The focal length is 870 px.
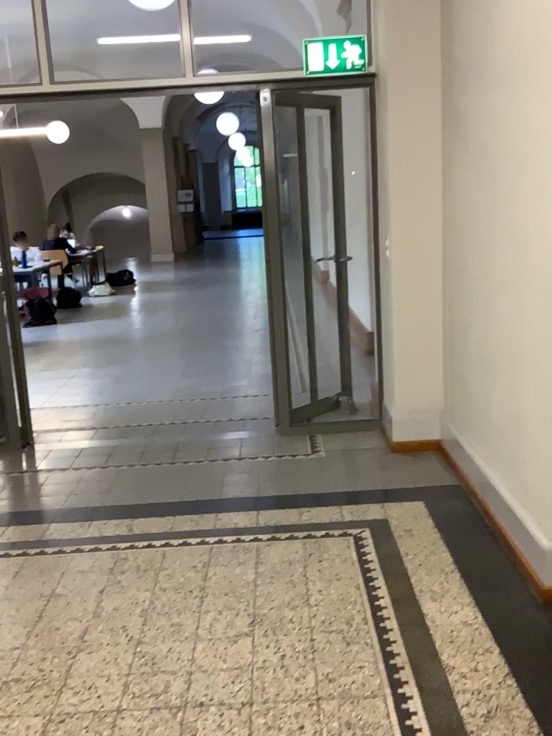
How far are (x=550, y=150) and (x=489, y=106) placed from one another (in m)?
0.95

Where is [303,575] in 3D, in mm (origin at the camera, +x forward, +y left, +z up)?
(3442, -108, -828)

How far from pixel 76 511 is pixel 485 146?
260 centimetres

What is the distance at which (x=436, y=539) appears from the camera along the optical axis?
146 inches

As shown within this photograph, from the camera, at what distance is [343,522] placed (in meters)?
3.99

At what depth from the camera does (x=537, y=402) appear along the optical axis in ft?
10.3

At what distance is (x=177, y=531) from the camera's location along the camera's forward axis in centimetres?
399

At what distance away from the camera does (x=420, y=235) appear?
480 centimetres

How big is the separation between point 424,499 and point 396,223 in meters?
1.57

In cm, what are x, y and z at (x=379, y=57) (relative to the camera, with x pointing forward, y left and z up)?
(473, -57, 170)

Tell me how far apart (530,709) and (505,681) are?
15 centimetres

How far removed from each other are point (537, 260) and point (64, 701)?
2.14 meters

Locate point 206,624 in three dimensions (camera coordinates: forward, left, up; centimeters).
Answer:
(309, 25, -92)

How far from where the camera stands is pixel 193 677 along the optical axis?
276 cm

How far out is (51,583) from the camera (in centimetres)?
350

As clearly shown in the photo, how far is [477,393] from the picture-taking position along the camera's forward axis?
4314 mm

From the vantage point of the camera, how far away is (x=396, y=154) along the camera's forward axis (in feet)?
15.6
